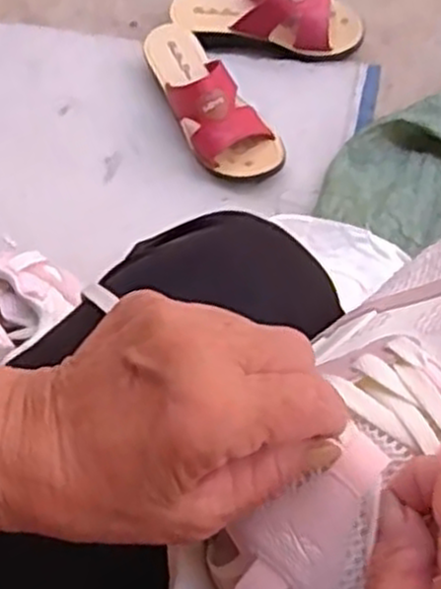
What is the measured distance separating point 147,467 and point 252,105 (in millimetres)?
752

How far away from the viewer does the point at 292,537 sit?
272 millimetres

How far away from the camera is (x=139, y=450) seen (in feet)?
0.751

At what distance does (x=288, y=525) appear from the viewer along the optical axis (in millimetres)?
274

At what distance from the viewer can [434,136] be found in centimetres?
88.6

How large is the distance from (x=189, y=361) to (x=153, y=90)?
0.779 m

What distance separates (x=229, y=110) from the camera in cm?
88.2

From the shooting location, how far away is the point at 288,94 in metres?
0.947

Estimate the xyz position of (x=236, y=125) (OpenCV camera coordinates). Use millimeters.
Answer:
(20, -183, 886)

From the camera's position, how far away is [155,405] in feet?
0.751

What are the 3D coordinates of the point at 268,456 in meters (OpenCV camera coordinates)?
(0.016, 0.054, 0.256)

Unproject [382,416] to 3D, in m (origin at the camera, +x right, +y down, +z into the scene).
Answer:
(0.060, 0.045, 0.282)

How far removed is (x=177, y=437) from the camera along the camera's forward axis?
0.224 m

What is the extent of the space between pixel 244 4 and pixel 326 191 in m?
0.271

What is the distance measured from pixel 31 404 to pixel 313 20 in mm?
801

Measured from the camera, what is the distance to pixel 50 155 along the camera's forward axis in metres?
0.960
